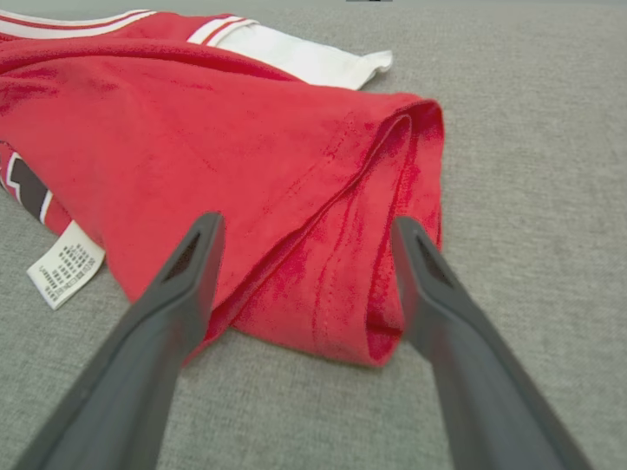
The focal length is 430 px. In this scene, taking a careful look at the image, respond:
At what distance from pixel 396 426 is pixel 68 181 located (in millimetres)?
150

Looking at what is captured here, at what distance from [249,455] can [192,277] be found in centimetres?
6.4

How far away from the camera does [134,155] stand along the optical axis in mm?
168

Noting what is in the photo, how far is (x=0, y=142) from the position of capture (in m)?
0.197

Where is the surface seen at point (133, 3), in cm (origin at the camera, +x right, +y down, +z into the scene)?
(-31.1, -39.8, 69.5)

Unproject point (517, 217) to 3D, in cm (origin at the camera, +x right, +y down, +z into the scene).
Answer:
(7.6, -0.7, 15.7)

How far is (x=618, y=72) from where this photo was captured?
0.723ft

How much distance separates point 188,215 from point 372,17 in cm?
24.2

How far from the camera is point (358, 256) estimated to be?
0.127 metres

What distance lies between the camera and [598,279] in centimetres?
13.8

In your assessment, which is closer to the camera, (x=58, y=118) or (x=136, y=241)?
(x=136, y=241)

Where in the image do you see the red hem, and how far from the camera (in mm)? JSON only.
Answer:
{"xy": [349, 304], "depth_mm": 119}

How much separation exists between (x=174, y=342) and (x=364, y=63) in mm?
196

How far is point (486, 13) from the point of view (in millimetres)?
305

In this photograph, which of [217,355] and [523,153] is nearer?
[217,355]

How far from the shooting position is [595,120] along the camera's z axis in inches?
7.56

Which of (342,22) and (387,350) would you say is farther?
(342,22)

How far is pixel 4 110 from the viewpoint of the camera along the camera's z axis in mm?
206
